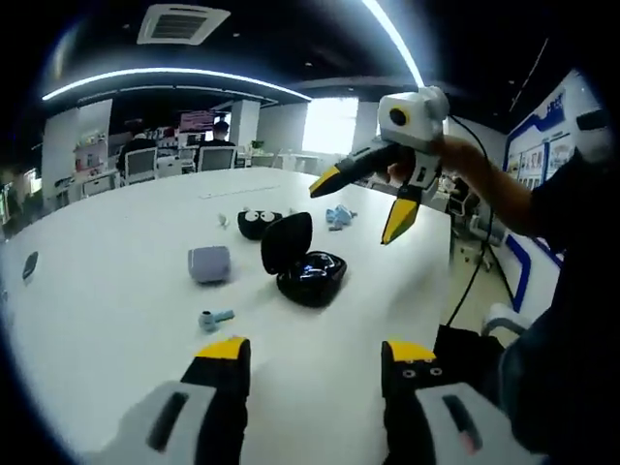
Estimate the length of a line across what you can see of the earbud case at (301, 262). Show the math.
Actual span ≈ 9.7 cm
Edges: (272, 223), (330, 300)
Span in the image = sqrt((330 - 272)^2 + (300 - 223)^2) = 96 px
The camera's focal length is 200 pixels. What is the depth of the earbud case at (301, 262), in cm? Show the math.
Distance = focal length * actual span / span in the image = 200 * 9.7 / 96 = 20.2 cm
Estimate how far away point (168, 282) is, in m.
0.182
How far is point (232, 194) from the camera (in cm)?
54.0
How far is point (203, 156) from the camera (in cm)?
182.3
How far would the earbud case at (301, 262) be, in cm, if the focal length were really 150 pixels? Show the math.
Distance = focal length * actual span / span in the image = 150 * 9.7 / 96 = 15.2 cm
